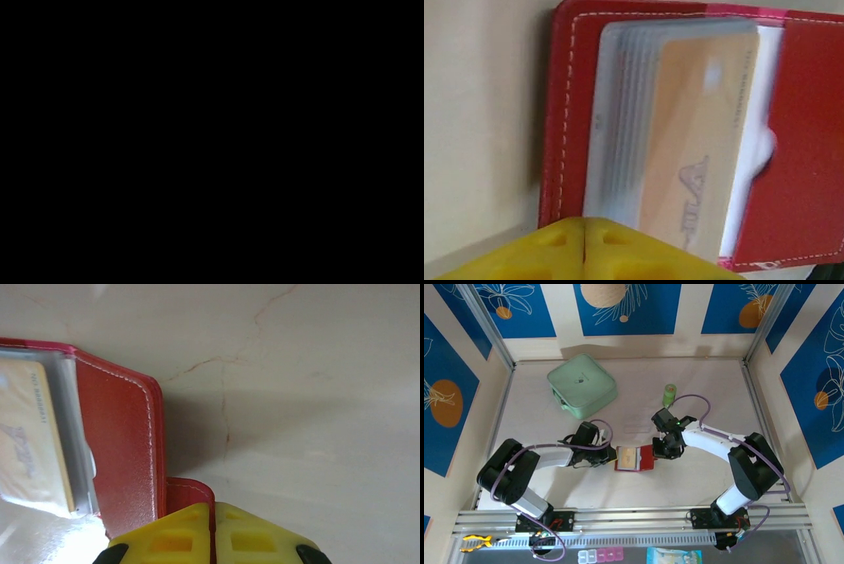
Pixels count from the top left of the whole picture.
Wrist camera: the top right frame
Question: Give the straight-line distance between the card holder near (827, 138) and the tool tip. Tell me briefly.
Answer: Close to 9.7 centimeters.

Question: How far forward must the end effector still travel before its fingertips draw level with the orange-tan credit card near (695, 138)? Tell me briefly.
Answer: About 1.4 centimeters along the axis.

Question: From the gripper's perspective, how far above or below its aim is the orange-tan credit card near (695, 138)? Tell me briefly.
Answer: You need 1.8 centimeters up.

